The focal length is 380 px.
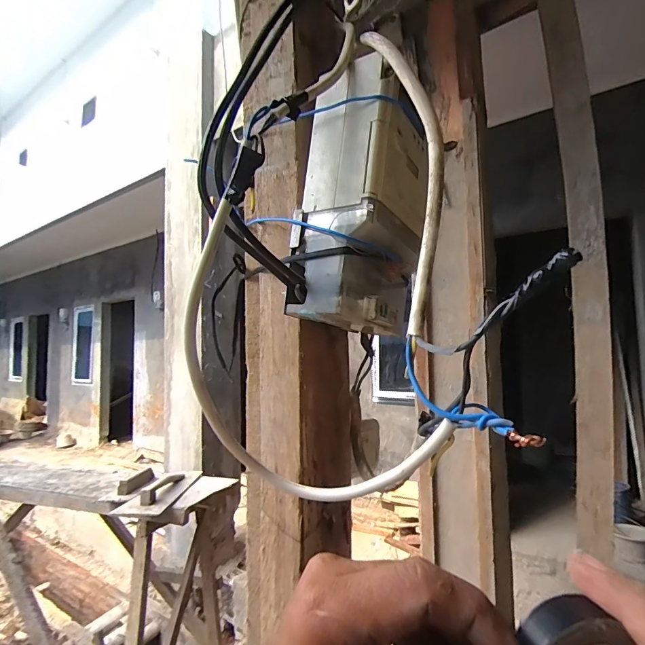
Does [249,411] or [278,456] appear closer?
[278,456]

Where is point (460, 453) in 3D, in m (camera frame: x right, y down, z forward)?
(0.535, 0.506, 1.479)

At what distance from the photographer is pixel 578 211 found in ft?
4.796

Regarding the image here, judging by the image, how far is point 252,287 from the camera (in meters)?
0.409

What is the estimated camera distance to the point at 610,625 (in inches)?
5.72

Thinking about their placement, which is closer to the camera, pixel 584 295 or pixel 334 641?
pixel 334 641

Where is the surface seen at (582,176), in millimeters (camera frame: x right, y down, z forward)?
(996, -559, 1467)

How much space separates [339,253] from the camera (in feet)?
1.032

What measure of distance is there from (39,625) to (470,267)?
1967 mm

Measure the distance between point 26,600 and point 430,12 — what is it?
267.4 cm

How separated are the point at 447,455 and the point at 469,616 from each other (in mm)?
1503

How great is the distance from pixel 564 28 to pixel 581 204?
684mm

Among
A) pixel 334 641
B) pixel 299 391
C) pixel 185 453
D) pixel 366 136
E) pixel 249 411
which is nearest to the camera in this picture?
pixel 334 641

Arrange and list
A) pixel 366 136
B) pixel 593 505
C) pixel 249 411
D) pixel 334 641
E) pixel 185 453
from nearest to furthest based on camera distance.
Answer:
pixel 334 641, pixel 366 136, pixel 249 411, pixel 593 505, pixel 185 453

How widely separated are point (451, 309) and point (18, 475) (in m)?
1.922

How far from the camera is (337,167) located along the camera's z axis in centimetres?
33.0

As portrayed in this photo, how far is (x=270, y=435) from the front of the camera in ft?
1.203

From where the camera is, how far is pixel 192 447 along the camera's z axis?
2483 millimetres

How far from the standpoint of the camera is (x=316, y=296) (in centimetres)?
32.2

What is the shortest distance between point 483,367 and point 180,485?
1262 mm

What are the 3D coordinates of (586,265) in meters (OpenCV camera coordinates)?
(0.991, -0.215, 1.432)

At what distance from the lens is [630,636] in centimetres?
14.1

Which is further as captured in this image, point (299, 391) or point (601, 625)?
point (299, 391)
